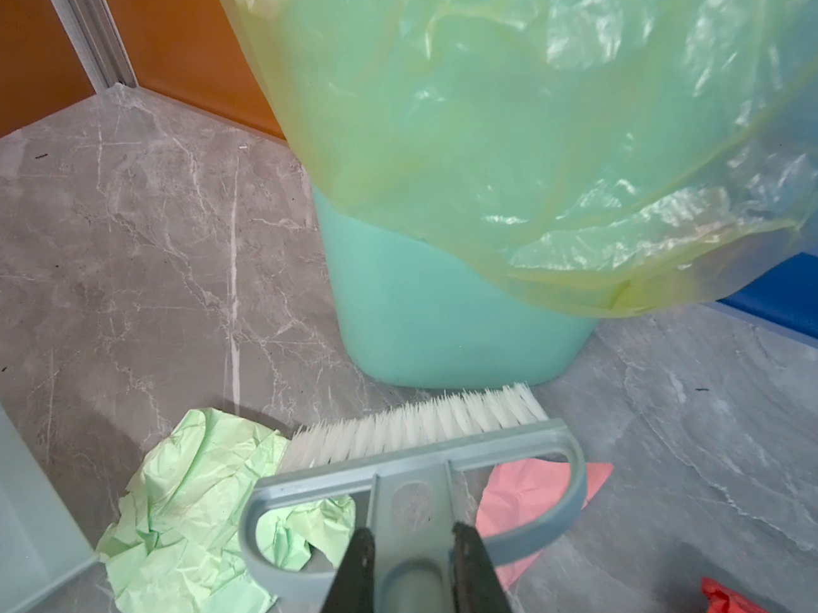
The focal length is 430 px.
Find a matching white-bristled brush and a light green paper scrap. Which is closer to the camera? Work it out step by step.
Matching white-bristled brush: pixel (460, 415), depth ≈ 13.2 cm
Light green paper scrap: pixel (187, 593), depth ≈ 22.2 cm
Compare the depths: 13.2 < 22.2
Answer: matching white-bristled brush
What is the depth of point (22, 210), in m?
0.407
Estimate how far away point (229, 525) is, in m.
0.242
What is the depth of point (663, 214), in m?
0.144
